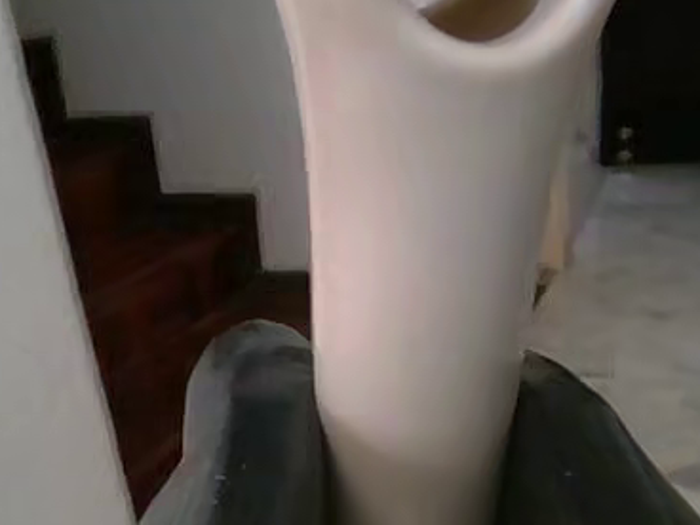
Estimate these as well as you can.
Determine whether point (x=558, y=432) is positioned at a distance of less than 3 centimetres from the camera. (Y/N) N
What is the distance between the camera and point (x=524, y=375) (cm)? It's roughly 8.1 centimetres from the lens.
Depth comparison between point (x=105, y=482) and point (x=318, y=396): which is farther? Point (x=105, y=482) is the more distant one.
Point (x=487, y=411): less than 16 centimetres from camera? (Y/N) Y
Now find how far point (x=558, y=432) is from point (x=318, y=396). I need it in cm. Straight line: 2.3 centimetres.
